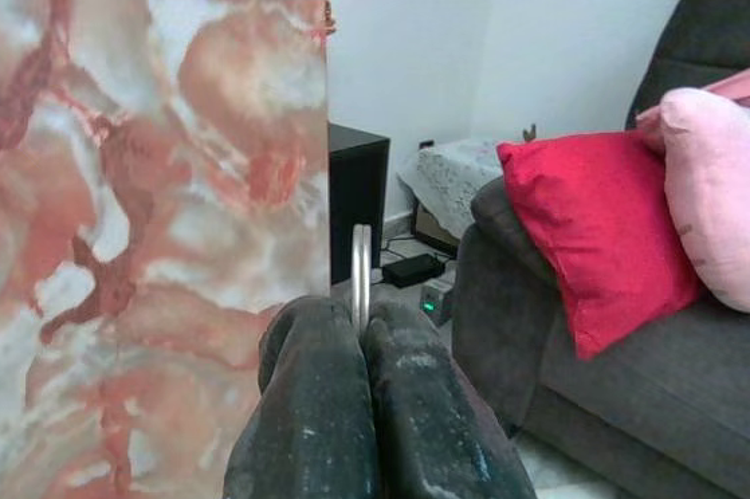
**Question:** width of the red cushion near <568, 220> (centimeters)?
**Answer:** 18cm

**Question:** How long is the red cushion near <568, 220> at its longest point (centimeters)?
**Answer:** 29cm

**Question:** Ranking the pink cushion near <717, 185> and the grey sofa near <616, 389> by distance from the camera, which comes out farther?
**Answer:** the grey sofa

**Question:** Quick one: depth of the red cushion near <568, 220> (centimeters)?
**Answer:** 75cm

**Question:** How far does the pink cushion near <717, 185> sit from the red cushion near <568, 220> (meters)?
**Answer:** 0.17m

